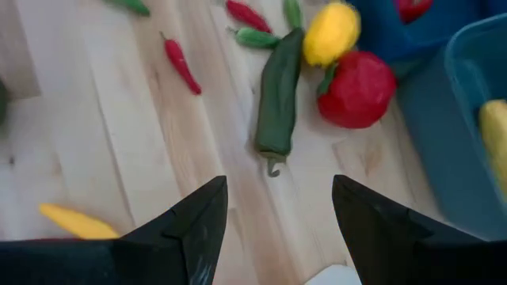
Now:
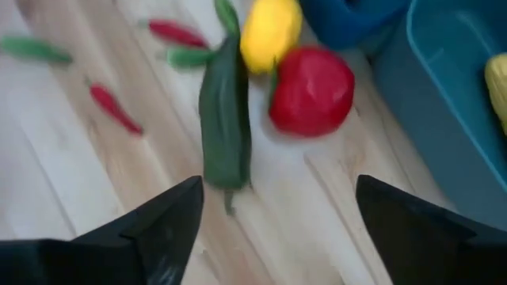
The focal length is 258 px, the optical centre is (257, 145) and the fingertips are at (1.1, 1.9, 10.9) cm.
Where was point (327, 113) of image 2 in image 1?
[368, 110]
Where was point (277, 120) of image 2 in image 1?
[323, 108]
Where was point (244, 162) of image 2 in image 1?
[290, 136]
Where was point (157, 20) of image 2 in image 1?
[234, 1]
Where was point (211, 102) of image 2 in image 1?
[272, 81]
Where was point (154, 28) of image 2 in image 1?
[229, 6]
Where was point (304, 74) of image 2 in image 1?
[358, 74]
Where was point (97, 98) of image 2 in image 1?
[169, 53]
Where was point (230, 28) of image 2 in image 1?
[294, 24]
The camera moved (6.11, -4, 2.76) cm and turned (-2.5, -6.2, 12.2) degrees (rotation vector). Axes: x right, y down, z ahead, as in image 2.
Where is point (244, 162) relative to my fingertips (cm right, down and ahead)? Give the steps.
Match in image 1: (290, 136)
Lens distortion: small
Corrected for the turn = (290, 136) rotated by (2.5, 6.2, -12.2) degrees = (315, 115)
Parallax in x = 315 - 244 = 71 px
Pixels from centre = 315 - 257 = 58 px
Depth = (focal length × move right - pixels from centre × move ahead) / parallax = (258 × 6.11 - 58 × 2.76) / 71 = (1576.38 - 160.08) / 71 = 1416.3 / 71 = 19.9 cm
Right of the camera = (x - centre x) × depth / focal length = (244 - 257) × 19.9 / 258 = -1.0 cm
Down from the camera = (y - centre y) × depth / focal length = (162 - 145) × 19.9 / 258 = 1.3 cm
From the fingertips = (right, down, depth) - fingertips = (-1.0, 1.3, 19.9) - (1.1, 1.9, 10.9) = (-2.1, -0.6, 9.0) cm
Is that point where the fingertips would close? no
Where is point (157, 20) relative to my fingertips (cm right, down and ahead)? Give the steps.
Match in image 1: (234, 1)
Lens distortion: small
Corrected for the turn = (234, 1) rotated by (2.5, 6.2, -12.2) degrees = (230, -7)
Parallax in x = 230 - 157 = 73 px
Pixels from centre = 230 - 257 = -27 px
Depth = (focal length × move right - pixels from centre × move ahead) / parallax = (258 × 6.11 - (-27) × 2.76) / 73 = (1576.38 - (-74.52)) / 73 = 1650.9 / 73 = 22.6 cm
Right of the camera = (x - centre x) × depth / focal length = (157 - 257) × 22.6 / 258 = -8.8 cm
Down from the camera = (y - centre y) × depth / focal length = (20 - 145) × 22.6 / 258 = -10.9 cm
From the fingertips = (right, down, depth) - fingertips = (-8.8, -10.9, 22.6) - (1.1, 1.9, 10.9) = (-9.9, -12.8, 11.7) cm
Is that point where the fingertips would close? no
